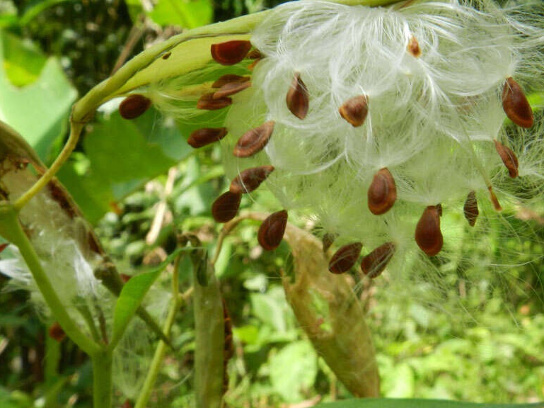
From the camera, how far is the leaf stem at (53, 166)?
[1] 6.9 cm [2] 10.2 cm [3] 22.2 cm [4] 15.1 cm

2

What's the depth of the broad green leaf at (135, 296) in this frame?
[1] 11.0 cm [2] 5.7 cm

1

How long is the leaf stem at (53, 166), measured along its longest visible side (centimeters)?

1.2 cm

